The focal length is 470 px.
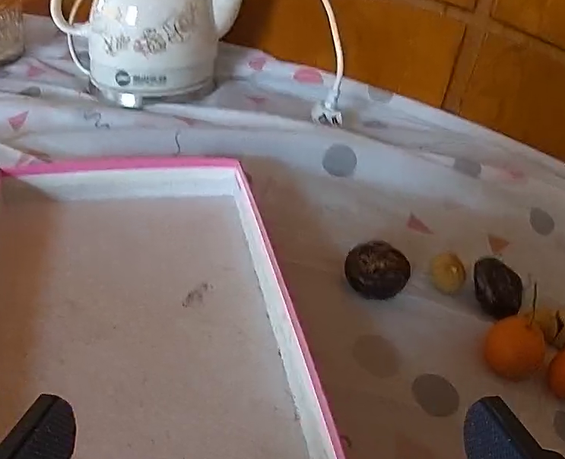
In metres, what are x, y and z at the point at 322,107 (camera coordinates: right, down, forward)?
(0.042, -0.129, 0.482)

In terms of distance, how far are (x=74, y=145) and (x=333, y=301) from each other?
271mm

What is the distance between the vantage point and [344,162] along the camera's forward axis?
1.387ft

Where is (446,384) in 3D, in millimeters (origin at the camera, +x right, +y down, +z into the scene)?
(98, 90, 255)

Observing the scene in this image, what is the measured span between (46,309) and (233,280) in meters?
0.117

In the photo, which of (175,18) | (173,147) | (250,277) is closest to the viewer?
(250,277)

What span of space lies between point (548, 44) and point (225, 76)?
16.16 inches

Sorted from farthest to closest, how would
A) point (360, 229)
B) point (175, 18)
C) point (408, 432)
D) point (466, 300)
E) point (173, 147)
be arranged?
point (175, 18) > point (173, 147) > point (360, 229) > point (466, 300) > point (408, 432)

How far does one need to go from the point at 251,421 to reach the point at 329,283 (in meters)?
0.119

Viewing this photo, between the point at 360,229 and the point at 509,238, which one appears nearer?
the point at 360,229

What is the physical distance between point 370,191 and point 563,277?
0.202 metres

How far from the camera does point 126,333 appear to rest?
0.796 feet

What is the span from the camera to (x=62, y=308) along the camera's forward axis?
0.807 feet

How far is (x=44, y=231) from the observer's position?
0.294m

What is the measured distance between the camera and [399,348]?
0.272 metres

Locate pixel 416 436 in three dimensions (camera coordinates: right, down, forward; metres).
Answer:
(0.072, 0.108, 0.223)

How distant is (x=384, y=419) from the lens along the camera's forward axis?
0.749 feet

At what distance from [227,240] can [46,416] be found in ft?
0.772

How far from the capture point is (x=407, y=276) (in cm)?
30.0

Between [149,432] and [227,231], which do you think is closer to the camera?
[149,432]

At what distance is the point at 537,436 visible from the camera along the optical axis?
233 mm

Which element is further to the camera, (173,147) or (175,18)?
(175,18)

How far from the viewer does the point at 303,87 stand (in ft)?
1.836
